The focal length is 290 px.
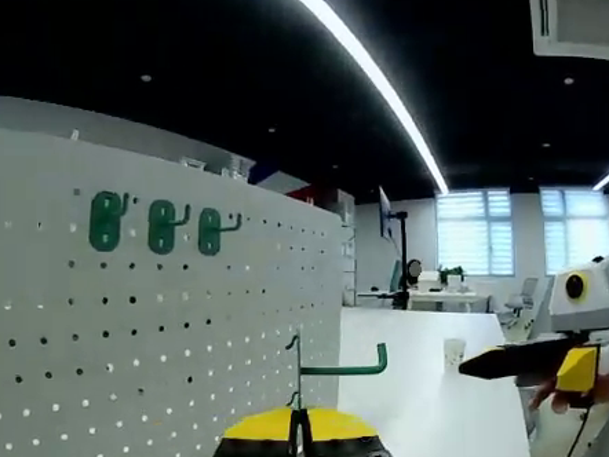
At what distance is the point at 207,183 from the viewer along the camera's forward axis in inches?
10.35

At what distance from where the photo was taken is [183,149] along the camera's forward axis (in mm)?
3064

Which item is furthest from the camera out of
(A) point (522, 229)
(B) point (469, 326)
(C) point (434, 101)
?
(A) point (522, 229)

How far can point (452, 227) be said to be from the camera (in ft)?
17.612

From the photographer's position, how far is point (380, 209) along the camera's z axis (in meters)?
2.117

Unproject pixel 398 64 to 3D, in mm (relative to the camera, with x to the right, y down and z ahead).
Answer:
(885, -1586, 2348)

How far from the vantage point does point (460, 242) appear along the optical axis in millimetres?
5212

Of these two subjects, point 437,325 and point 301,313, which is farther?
point 437,325

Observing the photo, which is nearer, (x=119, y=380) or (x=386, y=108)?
(x=119, y=380)

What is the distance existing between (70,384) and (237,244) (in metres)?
0.205

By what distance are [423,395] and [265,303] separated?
46.4cm

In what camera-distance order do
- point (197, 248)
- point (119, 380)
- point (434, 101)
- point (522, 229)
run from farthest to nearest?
point (522, 229), point (434, 101), point (197, 248), point (119, 380)

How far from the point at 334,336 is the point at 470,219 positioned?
5809 mm

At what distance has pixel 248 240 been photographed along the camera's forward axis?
30.5 centimetres

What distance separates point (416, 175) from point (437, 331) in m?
4.209

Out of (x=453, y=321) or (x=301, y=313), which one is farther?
(x=453, y=321)

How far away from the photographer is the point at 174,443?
0.192 m

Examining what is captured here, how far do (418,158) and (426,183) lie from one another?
1.160 metres

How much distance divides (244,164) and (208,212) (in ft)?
10.184

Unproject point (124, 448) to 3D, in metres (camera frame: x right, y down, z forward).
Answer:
(-0.148, 0.173, 0.152)

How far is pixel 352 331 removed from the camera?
125.1cm

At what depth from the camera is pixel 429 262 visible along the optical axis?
5.385 m

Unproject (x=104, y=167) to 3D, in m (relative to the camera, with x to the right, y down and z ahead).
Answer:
(-0.148, -0.052, 0.179)
